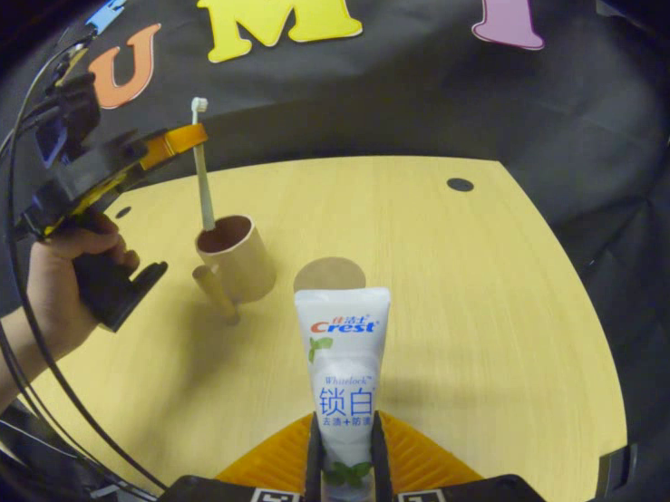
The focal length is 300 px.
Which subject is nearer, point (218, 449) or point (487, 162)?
point (218, 449)

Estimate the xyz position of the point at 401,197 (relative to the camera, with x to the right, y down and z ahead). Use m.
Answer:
(0.117, -0.112, 0.509)

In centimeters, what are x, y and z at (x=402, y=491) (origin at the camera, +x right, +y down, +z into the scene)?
(2.1, 8.6, 6.1)

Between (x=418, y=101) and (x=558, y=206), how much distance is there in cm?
46.4

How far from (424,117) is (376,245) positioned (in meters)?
0.394

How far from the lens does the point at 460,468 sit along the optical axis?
0.232ft

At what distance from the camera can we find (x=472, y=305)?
12.43 inches

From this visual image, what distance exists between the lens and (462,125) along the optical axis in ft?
1.847

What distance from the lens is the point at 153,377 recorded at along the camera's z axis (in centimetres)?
27.6

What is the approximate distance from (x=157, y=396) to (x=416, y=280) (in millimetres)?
362

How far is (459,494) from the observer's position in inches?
1.97

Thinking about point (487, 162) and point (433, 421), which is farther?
point (487, 162)

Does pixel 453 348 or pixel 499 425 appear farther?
pixel 453 348

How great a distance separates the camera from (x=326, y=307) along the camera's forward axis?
136 mm

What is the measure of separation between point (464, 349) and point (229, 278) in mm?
276

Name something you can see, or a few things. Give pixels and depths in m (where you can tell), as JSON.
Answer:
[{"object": "wooden desk", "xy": [478, 315], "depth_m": 0.305}, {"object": "toothbrush", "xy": [202, 175]}, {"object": "white toothpaste tube", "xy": [343, 361], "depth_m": 0.121}, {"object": "round brown coaster", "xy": [329, 273], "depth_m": 0.378}, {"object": "tan cup", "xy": [237, 259], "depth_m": 0.308}]

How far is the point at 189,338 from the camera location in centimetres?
31.7

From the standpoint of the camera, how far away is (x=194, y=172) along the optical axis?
70.7 centimetres
